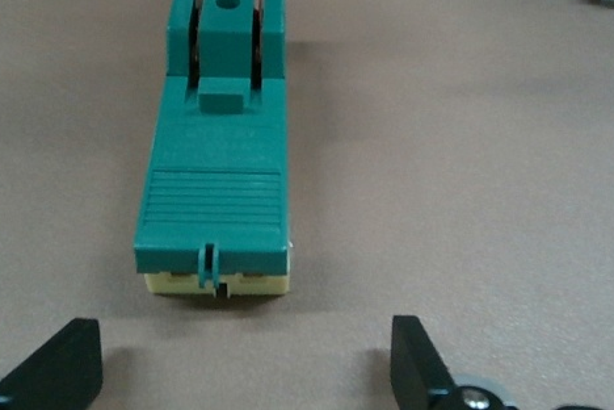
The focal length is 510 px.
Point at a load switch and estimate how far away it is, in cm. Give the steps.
Location: (215, 162)
Opposite edges: (158, 115), (286, 115)
Apparent span = 286 − 158 = 128 px
Real span ≈ 4.3 cm
Depth = focal length × real span / apparent span = 510 × 4.3 / 128 = 17.1 cm
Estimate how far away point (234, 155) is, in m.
0.160
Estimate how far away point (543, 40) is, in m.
0.254
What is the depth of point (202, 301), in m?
0.159
